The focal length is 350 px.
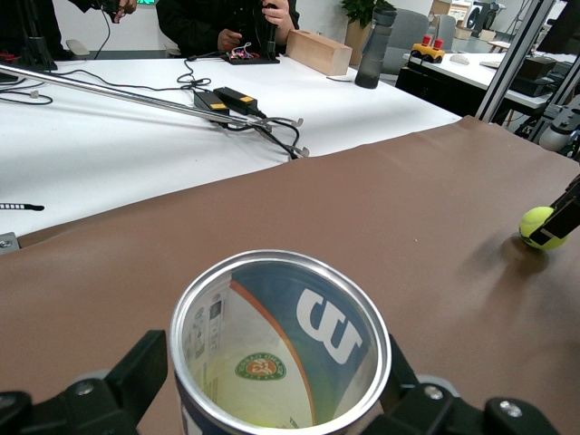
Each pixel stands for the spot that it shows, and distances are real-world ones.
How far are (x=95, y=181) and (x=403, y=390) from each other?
532 millimetres

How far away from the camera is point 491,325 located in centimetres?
41.7

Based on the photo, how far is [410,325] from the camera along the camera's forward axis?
1.298 feet

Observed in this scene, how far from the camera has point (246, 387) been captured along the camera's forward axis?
7.04 inches

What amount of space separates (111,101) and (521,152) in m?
1.000

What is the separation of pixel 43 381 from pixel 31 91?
26.37 inches

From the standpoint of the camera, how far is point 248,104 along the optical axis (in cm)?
79.3

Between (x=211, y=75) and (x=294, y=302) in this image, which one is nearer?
(x=294, y=302)

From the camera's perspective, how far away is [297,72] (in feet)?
3.838

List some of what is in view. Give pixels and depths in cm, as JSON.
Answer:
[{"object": "ball", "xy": [535, 224], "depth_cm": 54.6}, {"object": "can", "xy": [280, 344], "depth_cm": 17.3}]

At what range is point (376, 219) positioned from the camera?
55.0 centimetres

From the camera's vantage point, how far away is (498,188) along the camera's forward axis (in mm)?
716

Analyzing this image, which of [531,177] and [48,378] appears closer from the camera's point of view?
[48,378]

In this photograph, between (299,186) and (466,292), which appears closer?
(466,292)

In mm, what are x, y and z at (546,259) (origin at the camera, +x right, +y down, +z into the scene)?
(398, 60, 545)

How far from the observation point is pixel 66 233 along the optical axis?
41.4 cm

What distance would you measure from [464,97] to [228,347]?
1.771 meters

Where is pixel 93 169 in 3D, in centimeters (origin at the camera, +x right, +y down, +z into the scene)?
(-31.0, -8.2, 54.3)
